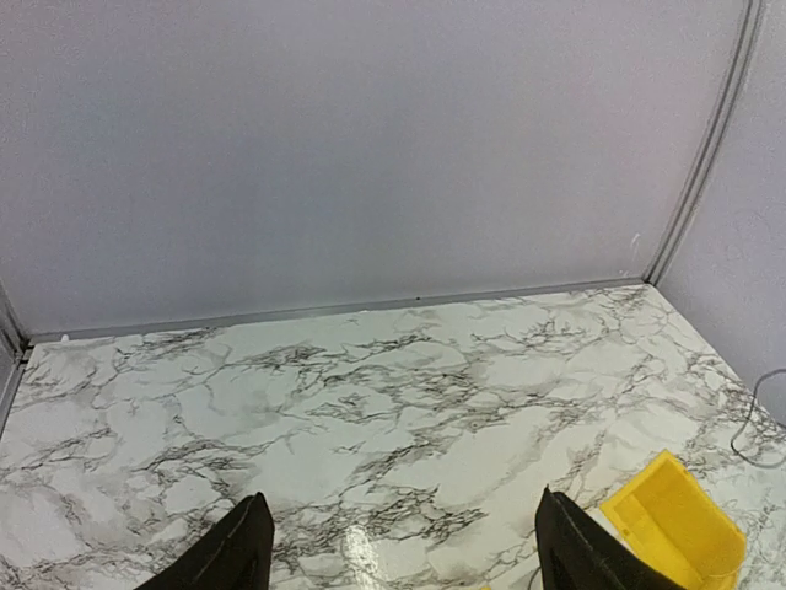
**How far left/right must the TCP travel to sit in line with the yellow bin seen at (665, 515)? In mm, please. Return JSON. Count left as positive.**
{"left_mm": -282}

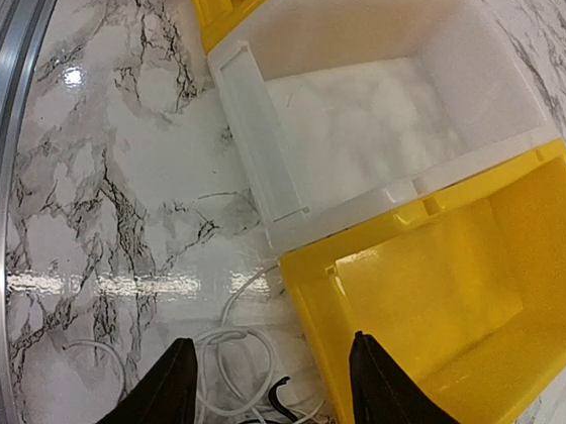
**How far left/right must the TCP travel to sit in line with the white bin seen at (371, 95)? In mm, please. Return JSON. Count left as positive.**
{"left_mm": -71}

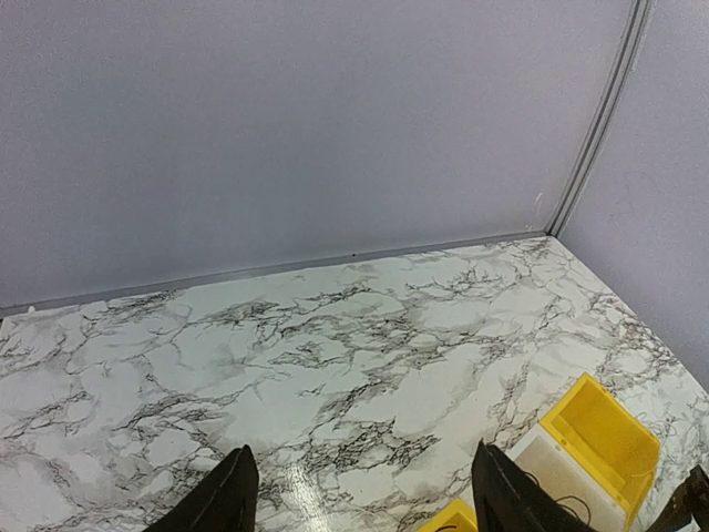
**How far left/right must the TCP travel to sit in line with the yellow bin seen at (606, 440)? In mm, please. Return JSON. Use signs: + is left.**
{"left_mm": -306}

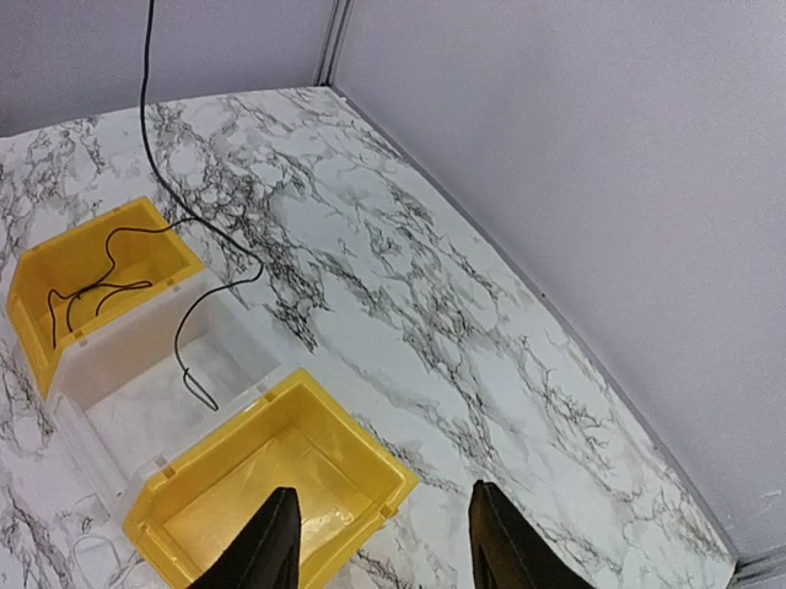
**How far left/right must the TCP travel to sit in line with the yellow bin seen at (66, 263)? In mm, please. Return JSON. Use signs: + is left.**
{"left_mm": 300}

